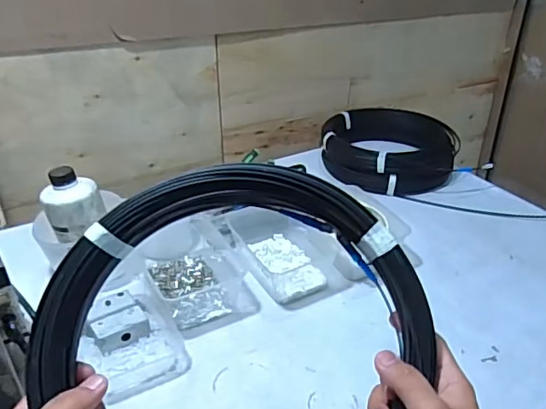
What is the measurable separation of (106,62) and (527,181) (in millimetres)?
1272

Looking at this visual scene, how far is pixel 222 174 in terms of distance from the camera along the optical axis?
1.314ft

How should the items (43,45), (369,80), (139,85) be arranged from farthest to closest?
1. (369,80)
2. (139,85)
3. (43,45)

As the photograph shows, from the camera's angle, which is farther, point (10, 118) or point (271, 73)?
point (271, 73)

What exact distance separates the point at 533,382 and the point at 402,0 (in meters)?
0.990

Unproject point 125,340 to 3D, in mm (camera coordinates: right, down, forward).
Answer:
(-182, 173, 677)

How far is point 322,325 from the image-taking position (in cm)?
70.8

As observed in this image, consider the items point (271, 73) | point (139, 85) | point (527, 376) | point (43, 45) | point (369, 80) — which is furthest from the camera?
point (369, 80)

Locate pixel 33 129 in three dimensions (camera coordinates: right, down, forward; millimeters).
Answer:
(-408, -127, 980)

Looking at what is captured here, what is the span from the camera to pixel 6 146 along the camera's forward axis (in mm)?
970

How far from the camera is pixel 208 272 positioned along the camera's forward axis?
79.9cm

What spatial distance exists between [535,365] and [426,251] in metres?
0.265

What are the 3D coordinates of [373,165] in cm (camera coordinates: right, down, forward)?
(19.2, -7.3, 97.2)

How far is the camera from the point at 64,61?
962 millimetres

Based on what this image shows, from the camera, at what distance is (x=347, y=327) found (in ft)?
2.281

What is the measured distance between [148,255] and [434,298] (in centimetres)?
44.7

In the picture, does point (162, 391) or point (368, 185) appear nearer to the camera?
point (162, 391)

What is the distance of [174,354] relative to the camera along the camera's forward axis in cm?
66.6

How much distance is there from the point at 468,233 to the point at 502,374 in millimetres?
333

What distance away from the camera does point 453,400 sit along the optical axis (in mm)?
354

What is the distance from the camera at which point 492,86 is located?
1.610m

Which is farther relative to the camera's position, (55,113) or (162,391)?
(55,113)

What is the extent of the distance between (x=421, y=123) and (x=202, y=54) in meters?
0.468
